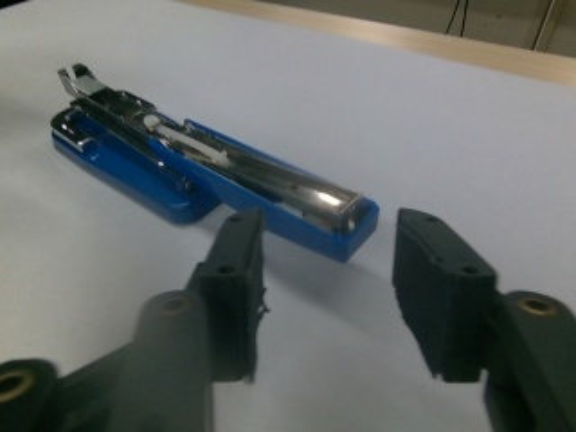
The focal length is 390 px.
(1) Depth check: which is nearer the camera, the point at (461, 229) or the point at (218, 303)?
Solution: the point at (218, 303)
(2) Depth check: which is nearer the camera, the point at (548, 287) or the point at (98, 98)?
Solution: the point at (548, 287)
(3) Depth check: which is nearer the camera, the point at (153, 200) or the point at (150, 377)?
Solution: the point at (150, 377)
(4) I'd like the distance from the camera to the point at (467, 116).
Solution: around 9.4 in
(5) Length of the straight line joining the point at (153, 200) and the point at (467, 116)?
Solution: around 7.5 in
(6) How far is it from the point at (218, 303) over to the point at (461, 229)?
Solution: around 5.4 in
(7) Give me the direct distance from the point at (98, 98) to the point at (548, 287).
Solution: around 9.6 in
